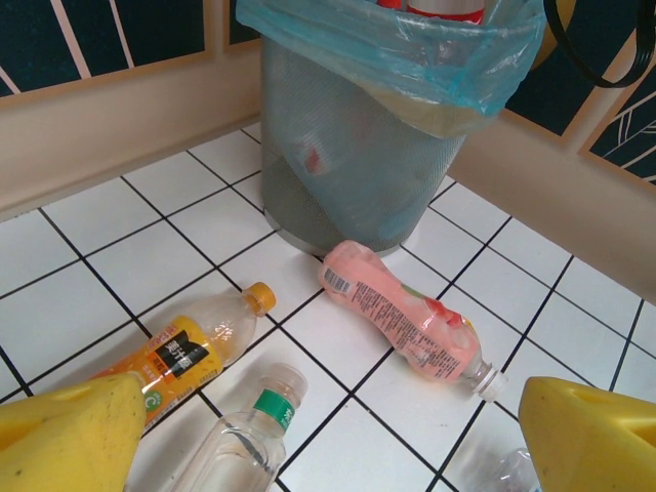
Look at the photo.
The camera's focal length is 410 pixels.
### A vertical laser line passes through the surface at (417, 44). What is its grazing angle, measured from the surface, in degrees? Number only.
20

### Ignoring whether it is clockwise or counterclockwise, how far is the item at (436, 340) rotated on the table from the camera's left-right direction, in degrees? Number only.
41

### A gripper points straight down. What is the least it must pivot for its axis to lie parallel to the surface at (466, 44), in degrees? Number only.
22

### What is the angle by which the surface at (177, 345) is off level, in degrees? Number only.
10

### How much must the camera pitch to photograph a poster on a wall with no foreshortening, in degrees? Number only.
47

